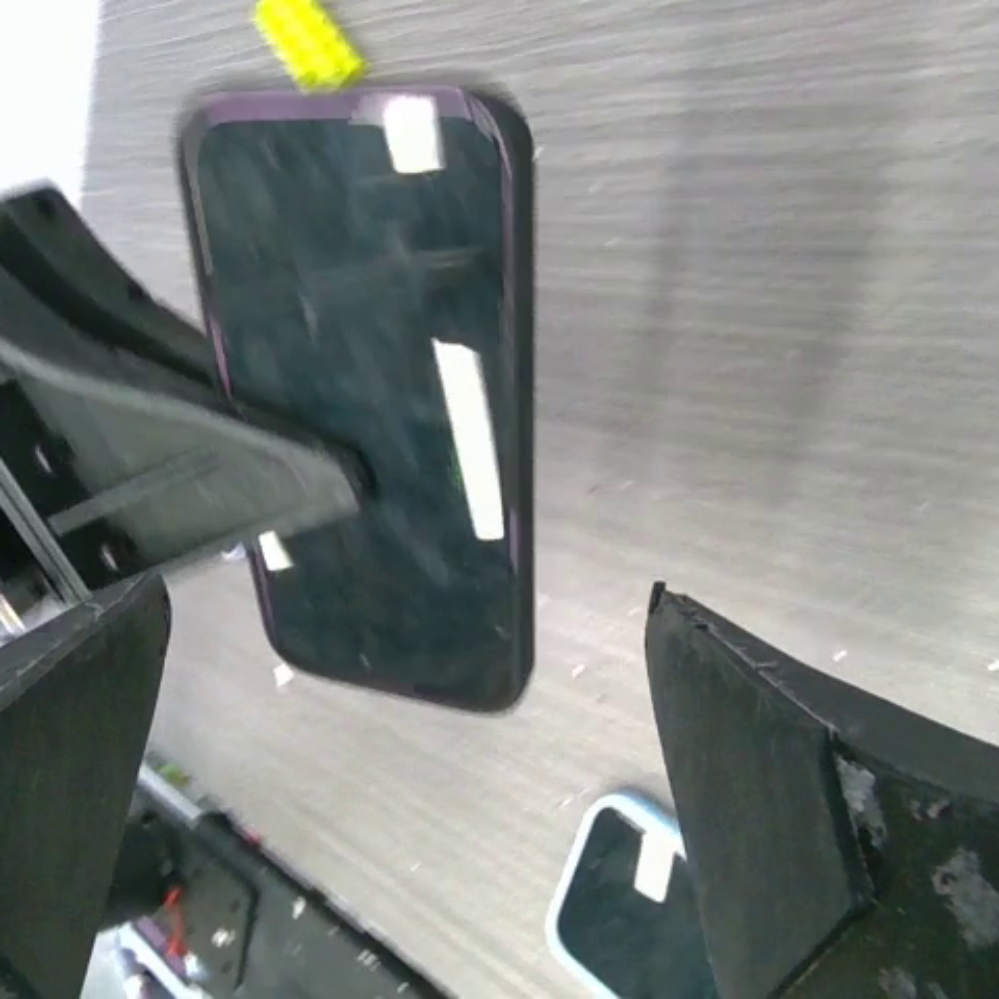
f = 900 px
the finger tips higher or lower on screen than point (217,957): higher
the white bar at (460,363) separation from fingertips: 6.0 cm
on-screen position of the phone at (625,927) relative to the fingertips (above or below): below
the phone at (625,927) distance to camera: 34.1 cm
